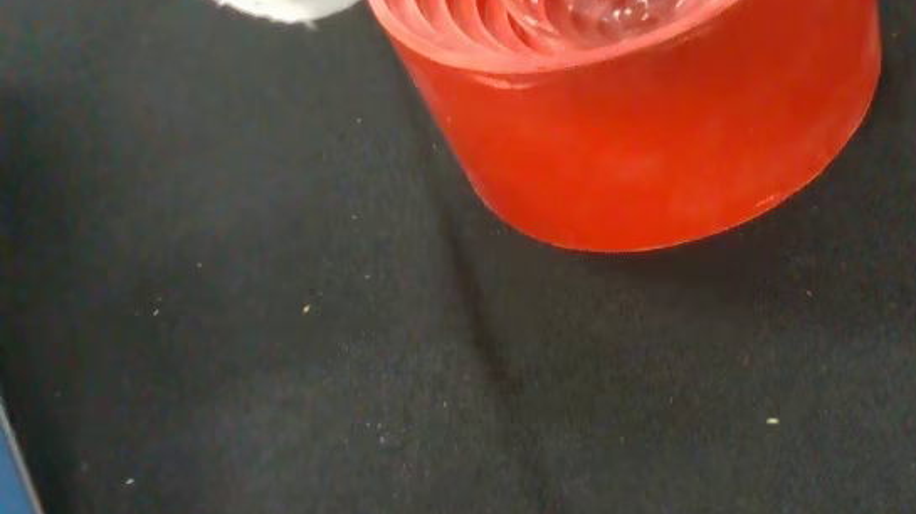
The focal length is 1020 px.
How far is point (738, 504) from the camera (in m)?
0.167
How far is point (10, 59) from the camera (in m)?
0.326
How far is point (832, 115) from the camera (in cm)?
19.2
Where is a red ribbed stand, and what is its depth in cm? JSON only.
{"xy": [651, 140], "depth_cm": 17.9}
